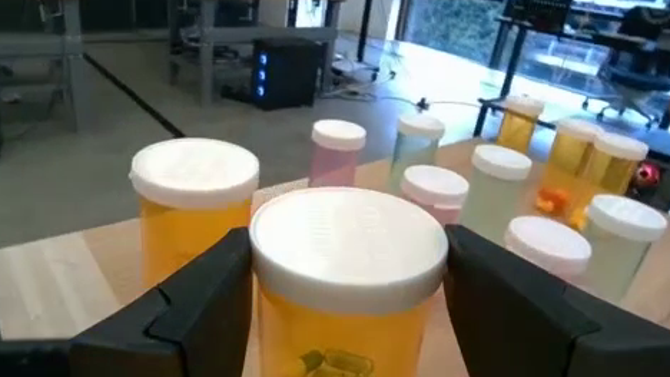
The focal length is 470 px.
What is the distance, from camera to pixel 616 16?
3.826 meters

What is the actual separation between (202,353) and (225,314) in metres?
0.012

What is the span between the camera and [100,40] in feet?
13.173

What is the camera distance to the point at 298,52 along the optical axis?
318.5cm

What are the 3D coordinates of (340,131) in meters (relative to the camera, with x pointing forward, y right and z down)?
(0.226, 0.002, -0.028)

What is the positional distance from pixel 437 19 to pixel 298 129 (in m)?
2.763

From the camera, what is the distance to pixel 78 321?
6.75 inches

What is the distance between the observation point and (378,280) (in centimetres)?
8.5

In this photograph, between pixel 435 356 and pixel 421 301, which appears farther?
pixel 435 356

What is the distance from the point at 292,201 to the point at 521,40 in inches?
182.64

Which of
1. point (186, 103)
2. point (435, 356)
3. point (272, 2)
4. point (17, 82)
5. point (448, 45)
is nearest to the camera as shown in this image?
point (435, 356)

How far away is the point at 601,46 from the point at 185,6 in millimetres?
3235

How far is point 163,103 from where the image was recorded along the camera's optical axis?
9.969 ft

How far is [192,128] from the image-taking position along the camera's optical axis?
9.035 feet

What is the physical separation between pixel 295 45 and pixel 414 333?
3223 millimetres

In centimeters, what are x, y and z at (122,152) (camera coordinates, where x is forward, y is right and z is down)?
(234.5, -111.7, -18.7)

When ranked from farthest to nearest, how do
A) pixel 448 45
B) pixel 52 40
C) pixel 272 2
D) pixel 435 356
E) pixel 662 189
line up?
pixel 448 45
pixel 272 2
pixel 52 40
pixel 662 189
pixel 435 356

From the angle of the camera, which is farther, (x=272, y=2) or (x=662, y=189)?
(x=272, y=2)

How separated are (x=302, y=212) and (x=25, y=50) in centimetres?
268.1

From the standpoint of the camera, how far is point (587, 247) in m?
0.163

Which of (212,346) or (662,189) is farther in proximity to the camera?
(662,189)

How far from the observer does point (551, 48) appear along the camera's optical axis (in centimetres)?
421.7

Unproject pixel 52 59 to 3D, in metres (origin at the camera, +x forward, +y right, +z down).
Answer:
(2.304, -1.494, -0.679)
